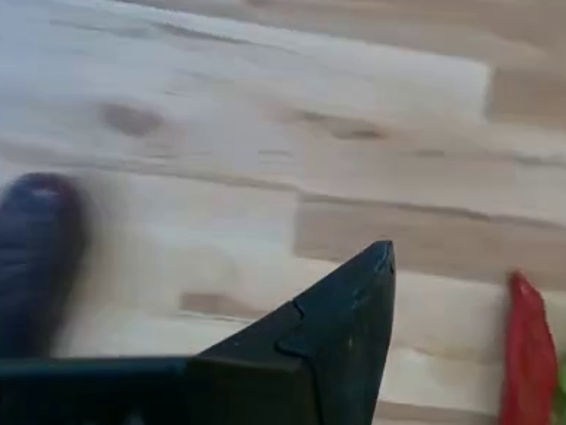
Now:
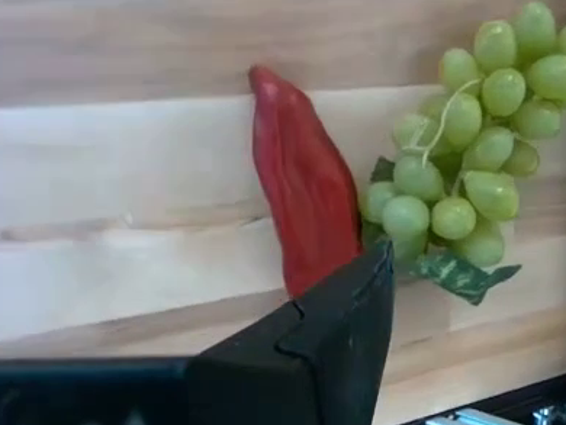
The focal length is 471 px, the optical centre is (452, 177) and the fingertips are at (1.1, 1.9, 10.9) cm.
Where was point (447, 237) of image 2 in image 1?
out of view
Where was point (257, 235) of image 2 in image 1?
[482, 373]
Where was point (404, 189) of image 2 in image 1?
out of view
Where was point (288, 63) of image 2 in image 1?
[535, 271]
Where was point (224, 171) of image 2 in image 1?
[476, 328]
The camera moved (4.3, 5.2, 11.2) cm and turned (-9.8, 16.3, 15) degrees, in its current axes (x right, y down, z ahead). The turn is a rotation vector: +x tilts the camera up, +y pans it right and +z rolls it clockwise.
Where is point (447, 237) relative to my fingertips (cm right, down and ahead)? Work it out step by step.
Match in image 1: out of view, so can't triangulate
Depth ≈ 19.2 cm
Right of the camera = (x - centre x) · depth / focal length = (447 - 452) · 19.2 / 471 = -0.2 cm
Down from the camera = (y - centre y) · depth / focal length = (237 - 177) · 19.2 / 471 = 2.4 cm
Offset = (right, down, depth) - fingertips = (-0.2, 2.4, 19.2) - (1.1, 1.9, 10.9) = (-1.3, 0.5, 8.3) cm
Would closing now pinch that exact spot? no
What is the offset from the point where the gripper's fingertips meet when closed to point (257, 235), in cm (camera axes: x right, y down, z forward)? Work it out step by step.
Match in image 1: (482, 373)
Lens distortion: small
With the camera's turn undone = (482, 373) rotated by (9.8, -16.3, -15) degrees = (387, 289)
Disparity in x = 387 - 257 = 130 px
Pixels from centre = 387 - 452 = -65 px
Depth = (focal length · move right - pixels from centre · move ahead) / disparity = (471 · 4.3 - (-65) · 11.2) / 130 = (2025.3 - (-728)) / 130 = 2753.3 / 130 = 21.2 cm
Right of the camera = (x - centre x) · depth / focal length = (257 - 452) · 21.2 / 471 = -8.8 cm
Down from the camera = (y - centre y) · depth / focal length = (235 - 177) · 21.2 / 471 = 2.6 cm
Offset = (right, down, depth) - fingertips = (-8.8, 2.6, 21.2) - (1.1, 1.9, 10.9) = (-9.9, 0.7, 10.3) cm
Would closing now pinch that exact spot? no
